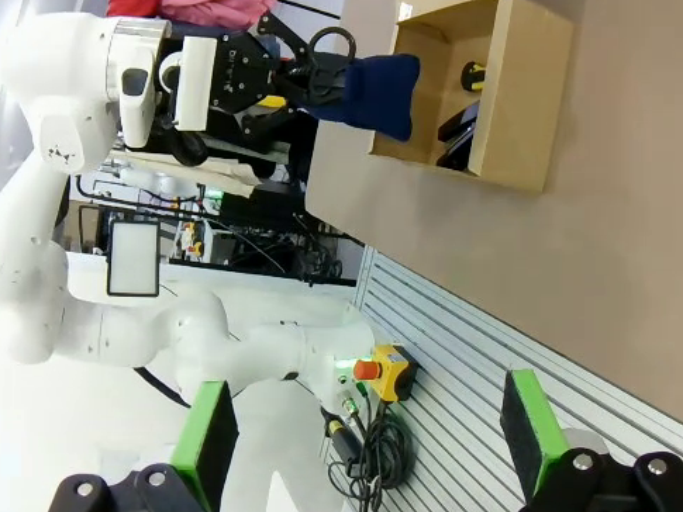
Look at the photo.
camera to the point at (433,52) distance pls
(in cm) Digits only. 63.9
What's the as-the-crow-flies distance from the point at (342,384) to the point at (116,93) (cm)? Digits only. 70.5
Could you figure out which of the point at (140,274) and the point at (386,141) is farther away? point at (140,274)
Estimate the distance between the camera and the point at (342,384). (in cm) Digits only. 97.4
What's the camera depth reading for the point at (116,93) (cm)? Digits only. 44.0
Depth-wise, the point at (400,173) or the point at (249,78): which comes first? point at (249,78)
